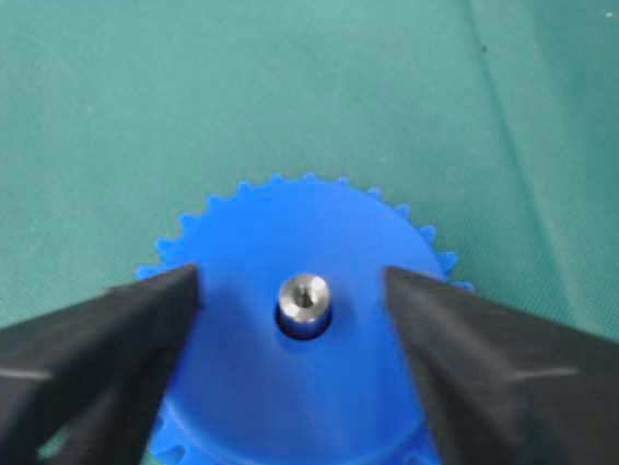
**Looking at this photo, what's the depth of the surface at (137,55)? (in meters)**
0.229

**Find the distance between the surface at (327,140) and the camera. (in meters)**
0.217

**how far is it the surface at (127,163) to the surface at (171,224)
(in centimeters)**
2.4

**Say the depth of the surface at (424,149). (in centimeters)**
21.6

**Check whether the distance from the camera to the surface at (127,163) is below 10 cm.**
Nope.

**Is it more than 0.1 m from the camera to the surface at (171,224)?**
Yep.

